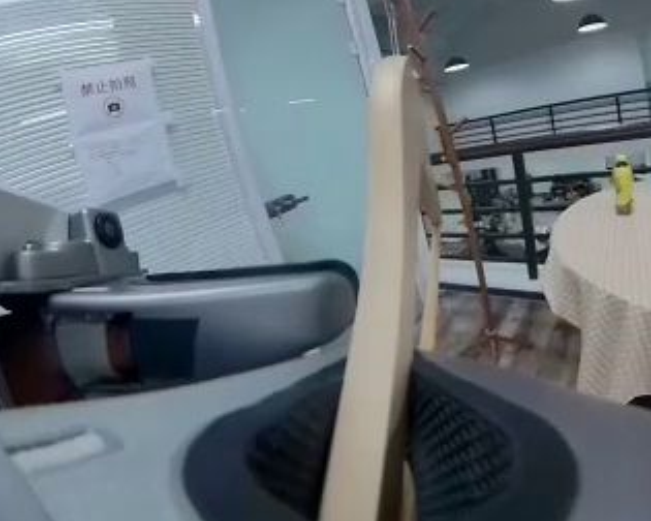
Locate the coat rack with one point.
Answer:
(455,197)

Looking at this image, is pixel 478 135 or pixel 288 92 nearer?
pixel 288 92

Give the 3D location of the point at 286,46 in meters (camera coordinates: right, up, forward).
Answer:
(-0.242, 1.067, 1.370)

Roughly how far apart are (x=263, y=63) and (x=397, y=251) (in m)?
1.573

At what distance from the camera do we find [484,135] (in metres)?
6.872

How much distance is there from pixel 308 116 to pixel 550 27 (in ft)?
23.230

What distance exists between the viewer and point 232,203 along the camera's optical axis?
1.315 meters

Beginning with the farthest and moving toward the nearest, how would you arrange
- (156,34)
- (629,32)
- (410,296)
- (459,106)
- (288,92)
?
1. (459,106)
2. (629,32)
3. (288,92)
4. (156,34)
5. (410,296)

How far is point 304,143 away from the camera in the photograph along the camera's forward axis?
1532mm

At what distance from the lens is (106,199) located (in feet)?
3.286

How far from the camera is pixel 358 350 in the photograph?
0.086 m

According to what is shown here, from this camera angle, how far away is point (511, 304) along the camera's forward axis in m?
1.801

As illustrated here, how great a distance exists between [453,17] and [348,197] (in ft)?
20.373

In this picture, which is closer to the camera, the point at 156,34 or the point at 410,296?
the point at 410,296

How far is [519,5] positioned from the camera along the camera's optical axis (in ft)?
14.456

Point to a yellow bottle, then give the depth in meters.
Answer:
(621, 182), 0.733 meters

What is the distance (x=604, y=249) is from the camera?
0.693 meters

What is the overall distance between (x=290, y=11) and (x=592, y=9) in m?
6.961

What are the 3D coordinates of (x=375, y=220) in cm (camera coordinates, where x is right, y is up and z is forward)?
(1.4, 1.2, 9.1)
